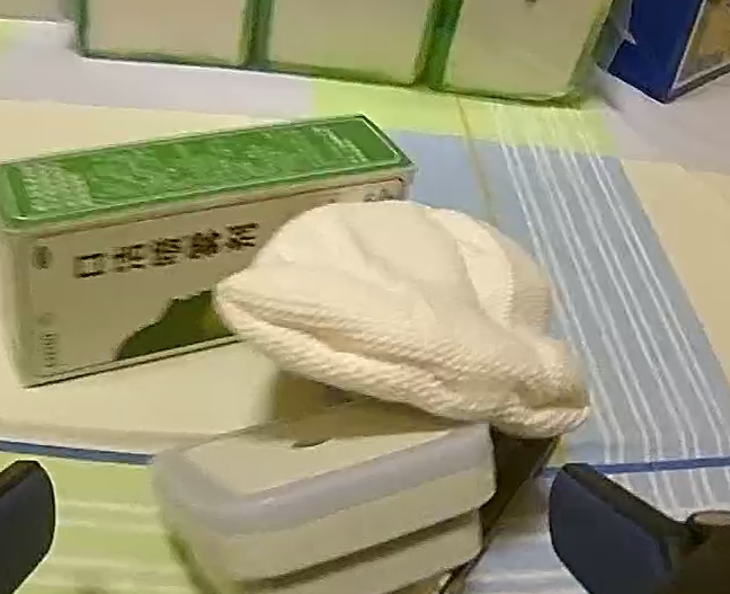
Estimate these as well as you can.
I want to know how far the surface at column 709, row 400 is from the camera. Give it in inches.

10.7 in

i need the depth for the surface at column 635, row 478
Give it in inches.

9.5 in

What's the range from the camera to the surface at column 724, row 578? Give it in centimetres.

8.4 cm

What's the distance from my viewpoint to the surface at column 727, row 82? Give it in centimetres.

48.9 cm

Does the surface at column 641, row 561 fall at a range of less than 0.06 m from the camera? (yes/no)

no

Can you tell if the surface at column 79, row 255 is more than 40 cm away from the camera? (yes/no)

no

